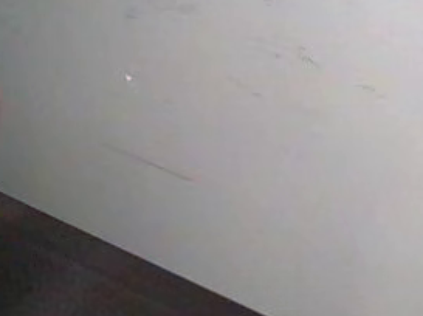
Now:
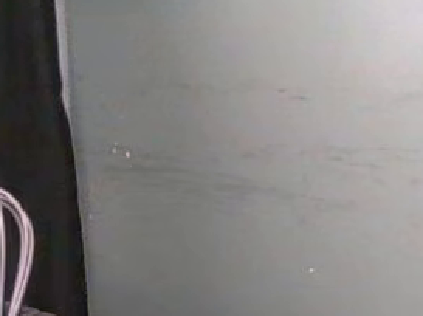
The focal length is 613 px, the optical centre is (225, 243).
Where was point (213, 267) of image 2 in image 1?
[9, 49]
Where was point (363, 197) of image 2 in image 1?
[206, 2]
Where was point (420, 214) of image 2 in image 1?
[264, 38]
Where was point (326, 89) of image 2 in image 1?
out of view
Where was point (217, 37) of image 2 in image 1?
out of view
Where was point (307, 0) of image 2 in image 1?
out of view
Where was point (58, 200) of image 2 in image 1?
out of view
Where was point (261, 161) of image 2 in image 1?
out of view
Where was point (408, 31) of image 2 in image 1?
out of view
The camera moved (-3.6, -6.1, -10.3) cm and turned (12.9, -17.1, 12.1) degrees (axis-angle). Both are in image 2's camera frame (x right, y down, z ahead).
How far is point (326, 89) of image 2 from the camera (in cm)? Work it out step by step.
Match in image 1: out of view, so can't triangulate
Estimated depth: about 76.7 cm
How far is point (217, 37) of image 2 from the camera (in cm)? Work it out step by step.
Match in image 1: out of view, so can't triangulate
Estimated depth: about 82.6 cm
